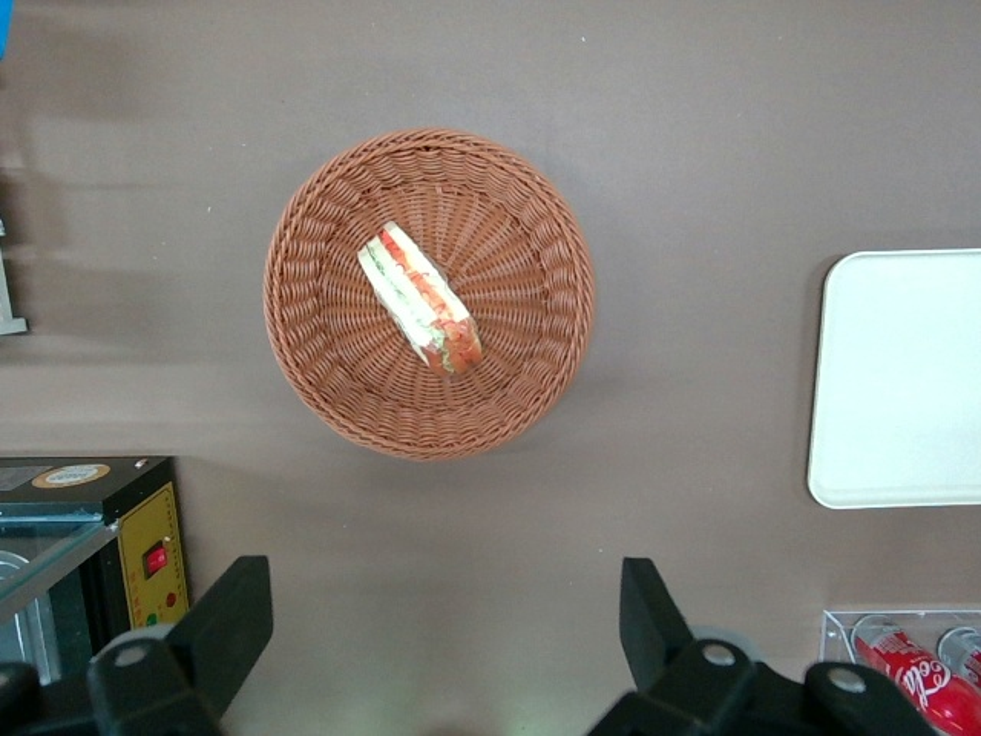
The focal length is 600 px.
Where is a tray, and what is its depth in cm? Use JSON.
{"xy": [905, 384], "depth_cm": 60.1}
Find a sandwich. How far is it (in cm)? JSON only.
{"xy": [419, 299], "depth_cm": 47.7}
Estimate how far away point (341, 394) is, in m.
0.565
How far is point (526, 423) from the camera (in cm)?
55.2
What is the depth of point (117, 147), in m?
0.551
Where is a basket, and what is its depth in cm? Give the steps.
Position in the image: (529, 361)
Edge pixels: (429, 129), (429, 459)
Span in the image = 459 - 129 = 330 px
Real span ≈ 29.0 cm
Distance from the camera = focal length · real span / span in the image = 600 · 29.0 / 330 = 52.7 cm
